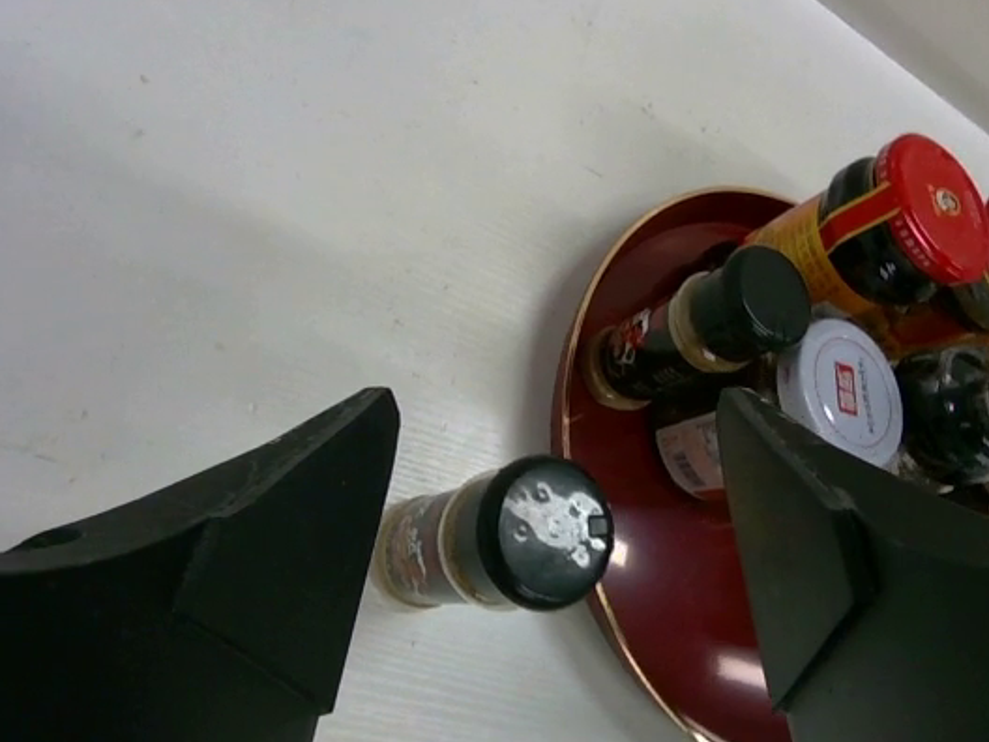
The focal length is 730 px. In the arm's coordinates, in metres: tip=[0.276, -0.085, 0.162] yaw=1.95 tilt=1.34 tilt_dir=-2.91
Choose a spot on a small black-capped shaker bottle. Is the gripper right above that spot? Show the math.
Small black-capped shaker bottle: at (514, 538)
Where the gripper would land: (348, 511)
Error right in the image ~ 0.016 m
Error up in the image ~ -0.020 m
Image right, in the arm's axes = (cos(yaw), sin(yaw)) = (cos(1.95), sin(1.95)) = (-0.370, 0.929)
Image up, in the arm's axes = (-sin(yaw), cos(yaw)) = (-0.929, -0.370)
Move = error right * image right + error up * image up = 0.016 * (-0.370, 0.929) + (-0.020) * (-0.929, -0.370) = (0.013, 0.022) m
New position = tip + move = (0.276, -0.085) + (0.013, 0.022) = (0.289, -0.063) m
Length of the move = sqrt(0.013**2 + 0.022**2) = 0.026 m
Lined up (within 0.02 m)? 0.026 >= 0.02, so no
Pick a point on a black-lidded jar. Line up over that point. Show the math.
Black-lidded jar: at (744, 311)
Where the gripper would land: (348, 511)
Error right in the image ~ 0.100 m
Error up in the image ~ 0.061 m
Image right, in the arm's axes = (cos(yaw), sin(yaw)) = (cos(1.95), sin(1.95)) = (-0.370, 0.929)
Image up, in the arm's axes = (-sin(yaw), cos(yaw)) = (-0.929, -0.370)
Move = error right * image right + error up * image up = 0.100 * (-0.370, 0.929) + 0.061 * (-0.929, -0.370) = (-0.094, 0.070) m
New position = tip + move = (0.276, -0.085) + (-0.094, 0.070) = (0.182, -0.015) m
Length of the move = sqrt((-0.094)**2 + 0.070**2) = 0.117 m
Lined up to begin with (within 0.02 m)? 0.117 >= 0.02, so no
